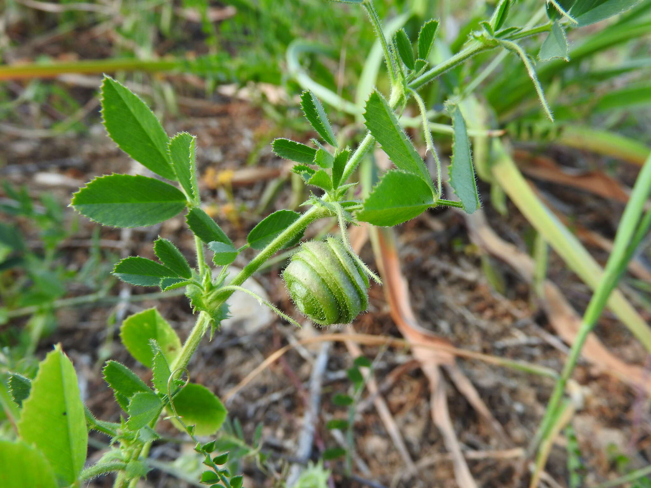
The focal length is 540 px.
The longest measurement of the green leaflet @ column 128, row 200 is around 18 mm.
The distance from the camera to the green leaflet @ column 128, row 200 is 86 mm.
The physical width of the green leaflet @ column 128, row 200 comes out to 8 mm.
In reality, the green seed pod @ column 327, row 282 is 13 mm wide.
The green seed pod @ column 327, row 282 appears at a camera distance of 75 mm.
